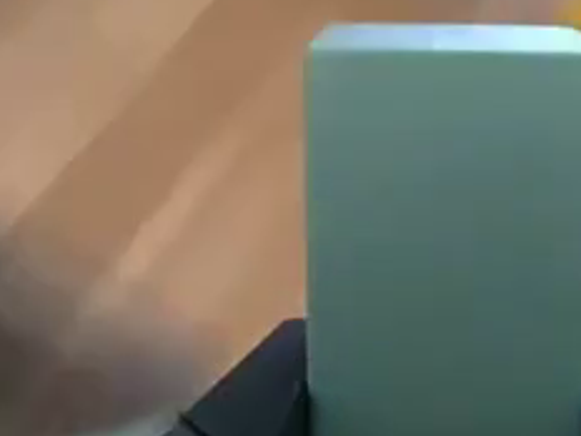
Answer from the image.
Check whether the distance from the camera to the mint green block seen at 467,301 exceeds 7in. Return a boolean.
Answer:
false
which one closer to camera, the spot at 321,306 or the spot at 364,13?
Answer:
the spot at 321,306
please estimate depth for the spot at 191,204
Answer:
14.6in
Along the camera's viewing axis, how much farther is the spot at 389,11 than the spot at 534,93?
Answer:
14.6in
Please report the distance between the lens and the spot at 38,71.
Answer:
15.7in
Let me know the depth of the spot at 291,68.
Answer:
16.4in
